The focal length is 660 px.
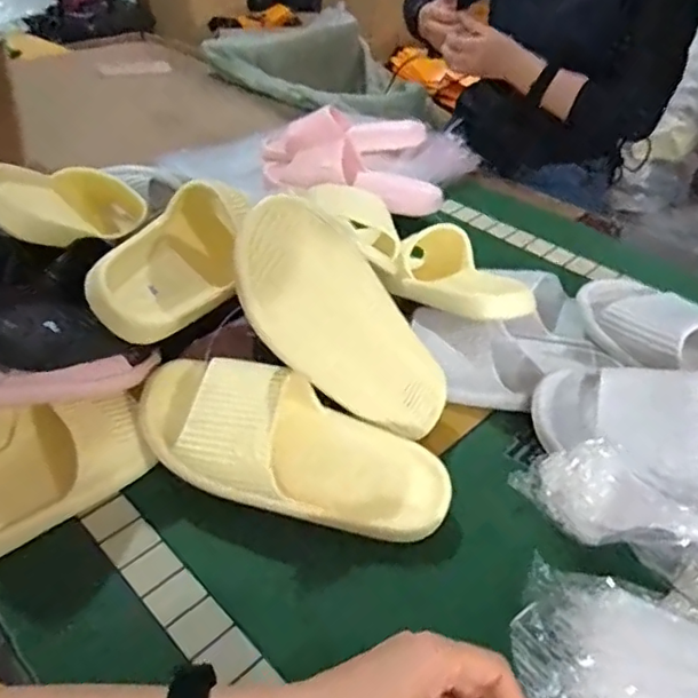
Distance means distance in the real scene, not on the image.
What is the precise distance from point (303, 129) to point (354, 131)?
94 millimetres

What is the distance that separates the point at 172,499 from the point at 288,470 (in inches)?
3.94

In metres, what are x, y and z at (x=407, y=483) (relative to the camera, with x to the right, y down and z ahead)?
(0.046, 0.106, 0.531)

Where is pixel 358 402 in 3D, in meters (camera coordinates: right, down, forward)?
(0.008, 0.047, 0.592)

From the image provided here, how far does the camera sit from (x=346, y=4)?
7.914 ft

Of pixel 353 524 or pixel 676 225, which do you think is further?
pixel 676 225

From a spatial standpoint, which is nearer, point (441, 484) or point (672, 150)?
point (441, 484)

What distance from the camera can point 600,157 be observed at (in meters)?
1.210

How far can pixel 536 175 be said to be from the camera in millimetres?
1199

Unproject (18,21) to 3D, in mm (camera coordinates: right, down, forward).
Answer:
(-434, -431, 835)

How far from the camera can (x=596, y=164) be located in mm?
1217

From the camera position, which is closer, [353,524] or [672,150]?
[353,524]

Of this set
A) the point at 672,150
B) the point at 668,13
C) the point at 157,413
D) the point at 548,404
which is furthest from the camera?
the point at 672,150

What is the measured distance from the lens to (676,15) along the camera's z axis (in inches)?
41.73

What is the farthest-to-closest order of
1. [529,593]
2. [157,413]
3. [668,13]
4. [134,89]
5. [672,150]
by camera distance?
1. [672,150]
2. [134,89]
3. [668,13]
4. [157,413]
5. [529,593]

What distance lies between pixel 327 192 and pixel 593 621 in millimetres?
470

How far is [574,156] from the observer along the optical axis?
1186 millimetres

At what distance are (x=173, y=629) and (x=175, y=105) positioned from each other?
1.168 metres

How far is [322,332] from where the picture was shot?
547mm

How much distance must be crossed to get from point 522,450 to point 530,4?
87.2 centimetres

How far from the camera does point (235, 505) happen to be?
53.6 centimetres

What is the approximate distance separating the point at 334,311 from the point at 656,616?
31.6cm

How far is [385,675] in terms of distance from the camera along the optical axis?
13.92 inches
